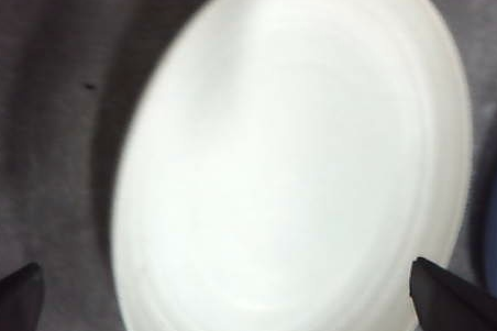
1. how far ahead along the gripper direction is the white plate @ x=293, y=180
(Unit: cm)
11.0 centimeters
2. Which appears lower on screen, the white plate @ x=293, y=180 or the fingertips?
The fingertips
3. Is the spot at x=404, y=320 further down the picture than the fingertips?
Yes
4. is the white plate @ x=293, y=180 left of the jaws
No
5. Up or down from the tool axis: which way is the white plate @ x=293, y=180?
Down
